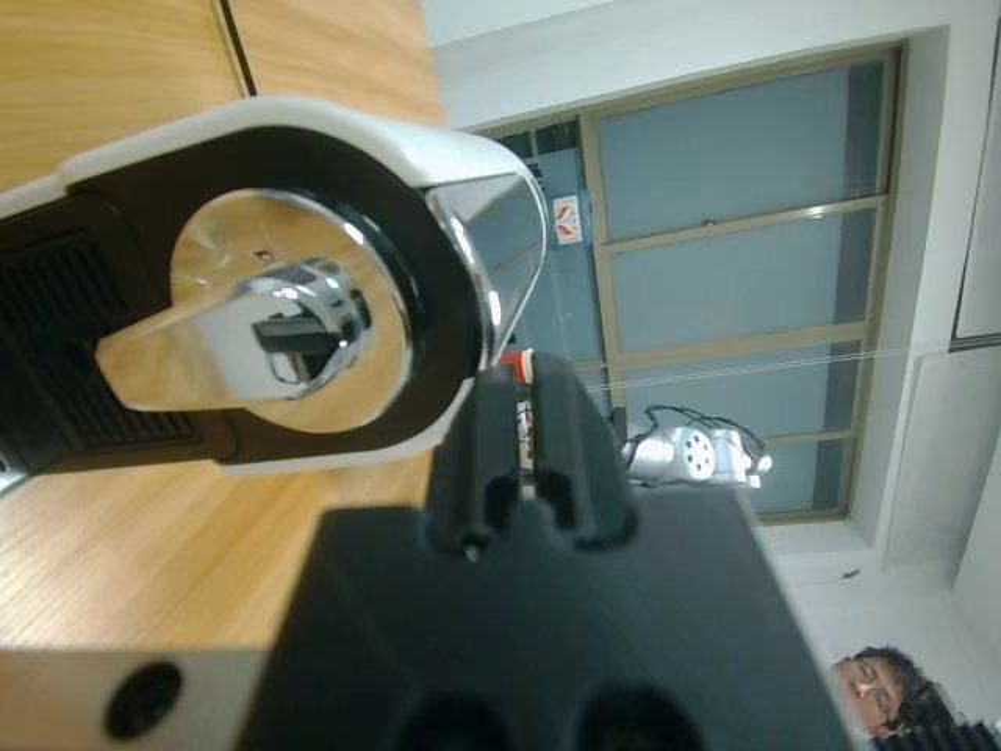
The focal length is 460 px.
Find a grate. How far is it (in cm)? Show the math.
Location: (60, 296)
Opposite edges: (27, 247), (141, 445)
Size in pixels = sqrt((141 - 27)^2 + (445 - 247)^2) = 228 px
Actual size: about 6.5 cm
Distance = focal length * actual size / size in pixels = 460 * 6.5 / 228 = 13.1 cm
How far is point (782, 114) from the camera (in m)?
2.075
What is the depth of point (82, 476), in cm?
21.2
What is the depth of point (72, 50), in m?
0.218
